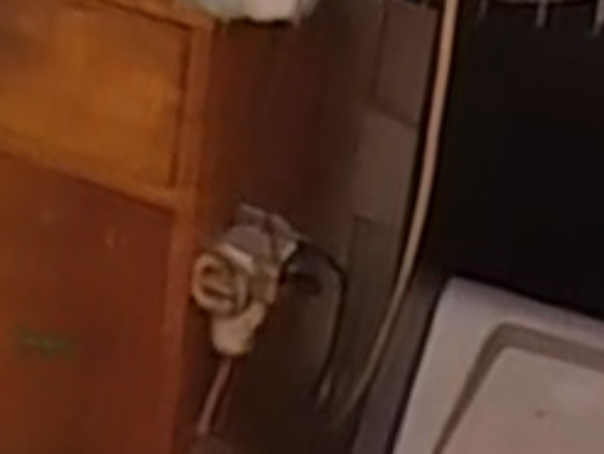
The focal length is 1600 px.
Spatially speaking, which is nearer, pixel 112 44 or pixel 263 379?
pixel 112 44

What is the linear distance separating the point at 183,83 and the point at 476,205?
0.821 ft

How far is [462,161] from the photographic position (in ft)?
4.03

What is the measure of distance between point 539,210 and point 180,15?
317 mm

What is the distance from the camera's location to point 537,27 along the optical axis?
3.678 feet

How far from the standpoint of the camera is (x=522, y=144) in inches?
47.43

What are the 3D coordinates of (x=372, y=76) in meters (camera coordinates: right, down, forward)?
(0.061, -0.129, 1.369)

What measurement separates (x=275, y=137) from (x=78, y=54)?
0.17m

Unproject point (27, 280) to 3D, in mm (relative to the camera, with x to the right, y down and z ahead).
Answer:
(-242, 47, 1415)

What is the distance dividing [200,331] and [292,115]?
0.20 meters

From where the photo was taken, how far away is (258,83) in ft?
4.02

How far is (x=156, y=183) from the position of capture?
49.43 inches

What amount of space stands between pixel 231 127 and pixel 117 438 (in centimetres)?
37.2

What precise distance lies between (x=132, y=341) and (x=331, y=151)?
0.23m

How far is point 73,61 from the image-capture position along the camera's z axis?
4.081ft

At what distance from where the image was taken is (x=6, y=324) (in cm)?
146.4

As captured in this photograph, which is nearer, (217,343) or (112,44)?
(112,44)

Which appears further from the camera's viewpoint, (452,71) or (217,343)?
(217,343)

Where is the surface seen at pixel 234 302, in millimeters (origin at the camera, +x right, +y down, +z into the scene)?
(-56, 61, 1314)

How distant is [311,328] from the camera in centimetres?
134.9

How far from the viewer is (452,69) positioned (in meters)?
1.16
